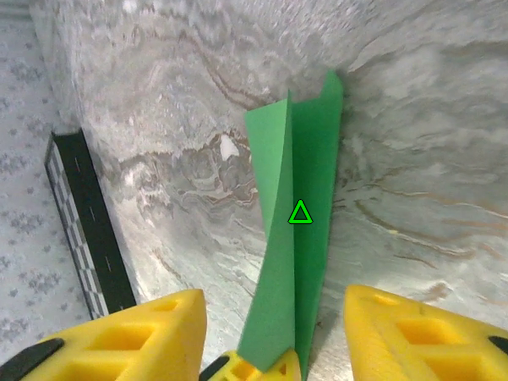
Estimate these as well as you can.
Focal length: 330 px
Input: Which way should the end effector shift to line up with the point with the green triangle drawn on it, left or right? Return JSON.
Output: {"value": "right"}
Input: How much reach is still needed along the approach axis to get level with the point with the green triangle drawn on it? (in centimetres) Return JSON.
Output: {"value_cm": 8.9}
